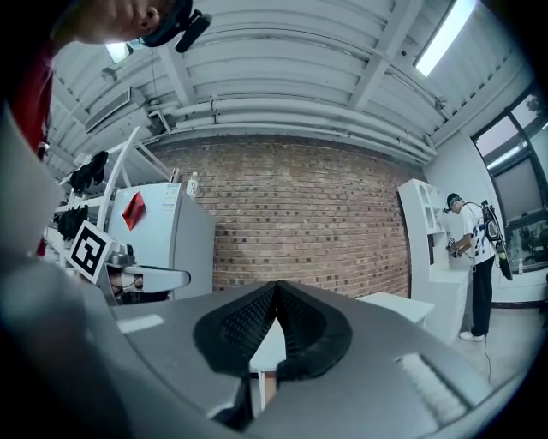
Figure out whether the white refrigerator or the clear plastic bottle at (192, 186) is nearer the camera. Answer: white refrigerator
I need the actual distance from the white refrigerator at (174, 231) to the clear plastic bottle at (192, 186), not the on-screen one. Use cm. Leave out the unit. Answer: 36.5
